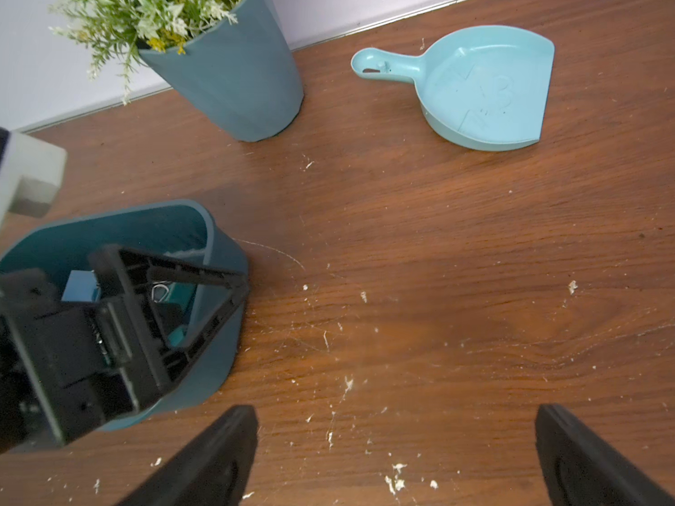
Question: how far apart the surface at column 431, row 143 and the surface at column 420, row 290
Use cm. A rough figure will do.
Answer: Roughly 15 cm.

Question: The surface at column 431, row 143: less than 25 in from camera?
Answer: Yes.

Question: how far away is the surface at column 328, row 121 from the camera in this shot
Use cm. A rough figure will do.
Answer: It's roughly 37 cm from the lens.

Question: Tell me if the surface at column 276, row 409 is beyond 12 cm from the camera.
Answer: Yes.

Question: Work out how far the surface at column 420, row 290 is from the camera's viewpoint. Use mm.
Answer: The surface at column 420, row 290 sits about 251 mm away.

